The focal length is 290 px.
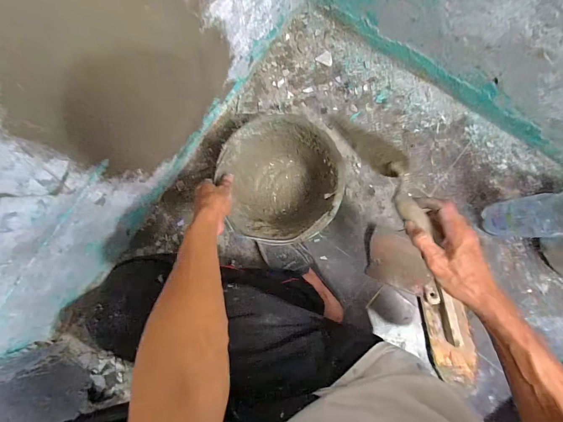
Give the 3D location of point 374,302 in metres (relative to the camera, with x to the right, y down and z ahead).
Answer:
(0.237, 0.234, 0.734)

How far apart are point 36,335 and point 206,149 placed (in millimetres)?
616

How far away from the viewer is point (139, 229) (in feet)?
2.581

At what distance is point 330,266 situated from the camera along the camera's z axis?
2.461 feet

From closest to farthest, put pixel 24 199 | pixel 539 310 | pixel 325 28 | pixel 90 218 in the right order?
pixel 24 199
pixel 90 218
pixel 539 310
pixel 325 28

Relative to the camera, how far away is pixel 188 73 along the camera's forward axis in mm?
585

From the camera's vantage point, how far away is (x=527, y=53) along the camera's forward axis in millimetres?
547

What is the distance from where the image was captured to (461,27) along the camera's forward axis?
58.7 cm

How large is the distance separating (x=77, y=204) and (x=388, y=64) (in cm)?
82.6

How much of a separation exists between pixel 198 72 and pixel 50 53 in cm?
28.7

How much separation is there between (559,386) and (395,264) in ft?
1.323

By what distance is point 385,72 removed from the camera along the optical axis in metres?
0.786

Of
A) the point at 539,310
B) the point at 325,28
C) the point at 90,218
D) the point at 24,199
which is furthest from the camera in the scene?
the point at 325,28

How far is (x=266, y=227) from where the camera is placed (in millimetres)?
636

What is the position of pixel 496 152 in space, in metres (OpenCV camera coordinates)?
(0.552, -0.151, 0.739)

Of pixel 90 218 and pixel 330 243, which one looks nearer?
pixel 90 218

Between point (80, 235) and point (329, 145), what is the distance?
0.572 metres

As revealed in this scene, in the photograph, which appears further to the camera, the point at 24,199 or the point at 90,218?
the point at 90,218

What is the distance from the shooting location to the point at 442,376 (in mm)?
676

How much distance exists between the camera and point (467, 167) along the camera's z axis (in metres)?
0.748

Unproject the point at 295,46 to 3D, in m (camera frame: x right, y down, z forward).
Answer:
(0.041, -0.467, 0.816)

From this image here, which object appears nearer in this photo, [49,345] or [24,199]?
[24,199]

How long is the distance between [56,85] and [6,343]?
1.928ft
